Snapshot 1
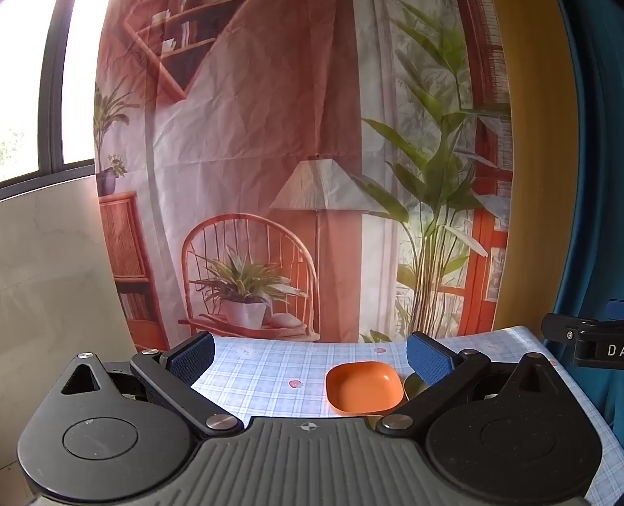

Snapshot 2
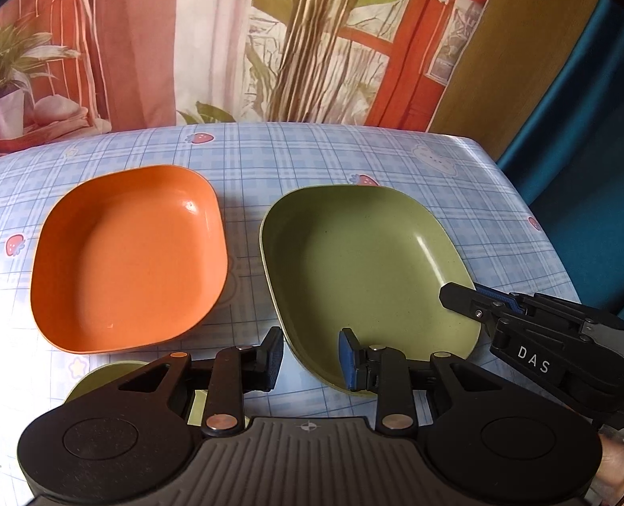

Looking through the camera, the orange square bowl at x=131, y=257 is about 17.8 cm away.
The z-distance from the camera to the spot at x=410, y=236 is 23.2 cm.
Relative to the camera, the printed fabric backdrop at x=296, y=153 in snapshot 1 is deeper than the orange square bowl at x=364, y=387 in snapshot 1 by 12.1 cm.
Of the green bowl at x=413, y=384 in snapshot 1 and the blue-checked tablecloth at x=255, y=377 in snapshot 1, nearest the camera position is the green bowl.
